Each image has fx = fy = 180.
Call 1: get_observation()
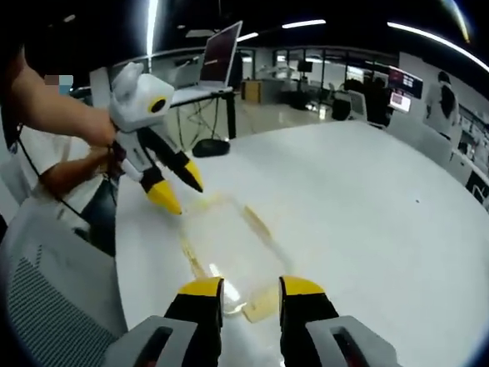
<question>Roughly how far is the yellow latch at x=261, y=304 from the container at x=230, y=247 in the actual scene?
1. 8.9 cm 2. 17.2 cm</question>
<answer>1</answer>
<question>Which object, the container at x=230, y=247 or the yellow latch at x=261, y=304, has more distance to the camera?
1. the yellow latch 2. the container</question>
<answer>2</answer>
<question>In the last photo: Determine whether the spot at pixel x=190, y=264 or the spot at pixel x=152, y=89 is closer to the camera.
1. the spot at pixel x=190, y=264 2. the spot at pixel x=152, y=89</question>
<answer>2</answer>
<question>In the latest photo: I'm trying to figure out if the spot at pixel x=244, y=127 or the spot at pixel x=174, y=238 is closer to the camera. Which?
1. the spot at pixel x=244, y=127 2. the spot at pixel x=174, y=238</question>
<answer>2</answer>
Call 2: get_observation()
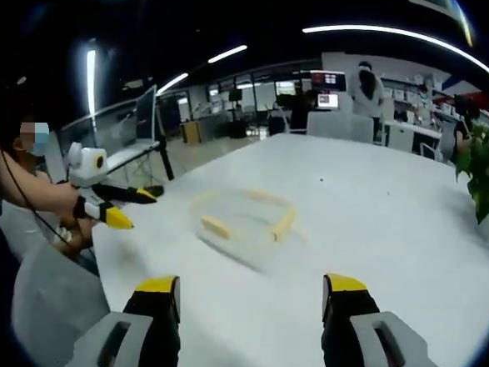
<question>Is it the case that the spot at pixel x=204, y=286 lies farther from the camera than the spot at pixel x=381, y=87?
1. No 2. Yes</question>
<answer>1</answer>
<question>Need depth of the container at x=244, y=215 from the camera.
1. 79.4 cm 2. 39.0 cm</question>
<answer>2</answer>
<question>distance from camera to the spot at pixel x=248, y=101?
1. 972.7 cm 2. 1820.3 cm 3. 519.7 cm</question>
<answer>3</answer>
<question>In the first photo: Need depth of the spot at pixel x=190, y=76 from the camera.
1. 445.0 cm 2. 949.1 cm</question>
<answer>1</answer>
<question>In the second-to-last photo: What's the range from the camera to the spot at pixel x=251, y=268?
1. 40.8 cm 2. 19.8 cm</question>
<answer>2</answer>
